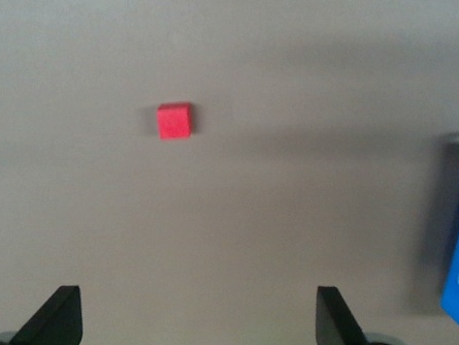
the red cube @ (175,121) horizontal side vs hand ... Left.
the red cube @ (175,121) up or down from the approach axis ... Up.
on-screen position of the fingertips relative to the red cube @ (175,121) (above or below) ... Below.
